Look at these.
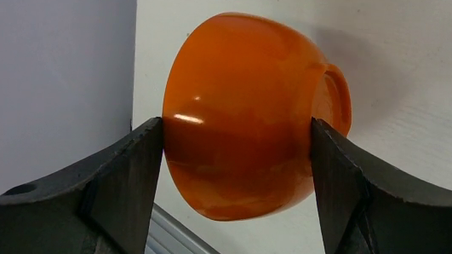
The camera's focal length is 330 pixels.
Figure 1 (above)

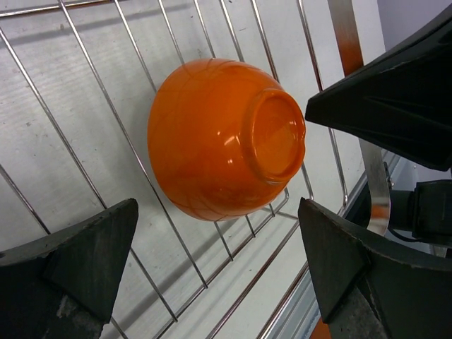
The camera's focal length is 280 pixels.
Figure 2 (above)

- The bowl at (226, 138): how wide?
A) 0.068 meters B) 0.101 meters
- B
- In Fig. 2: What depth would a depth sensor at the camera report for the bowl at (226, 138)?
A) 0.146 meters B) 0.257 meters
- A
